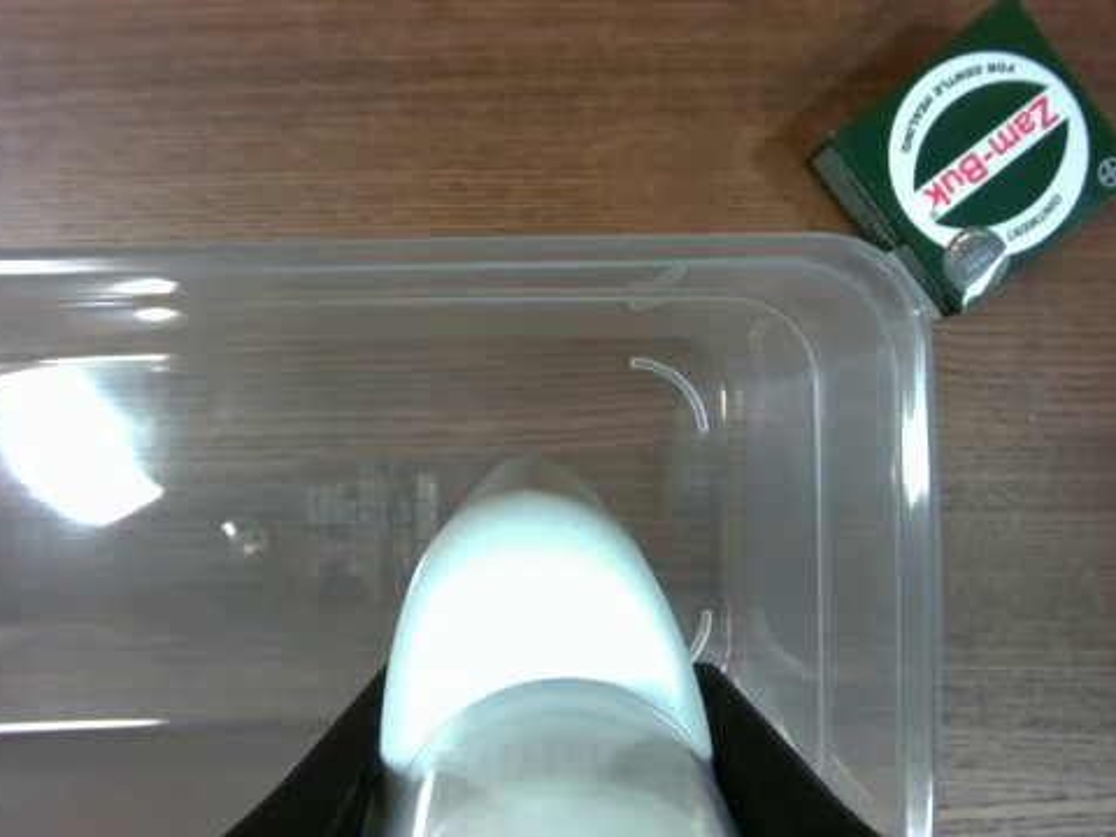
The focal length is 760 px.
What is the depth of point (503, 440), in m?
0.227
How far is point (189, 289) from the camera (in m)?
0.223
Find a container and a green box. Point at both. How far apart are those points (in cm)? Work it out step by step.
Container: at (168, 440), depth ≈ 22.4 cm
Green box: at (979, 154), depth ≈ 20.5 cm
Difference across the image ≈ 24.5 cm
Depth difference = 22.4 − 20.5 = 1.9 cm
Straight-line distance = √(difference across the image² + depth difference²) = √(24.5² + 1.9²) = 24.6 cm
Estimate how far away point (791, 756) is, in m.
0.067
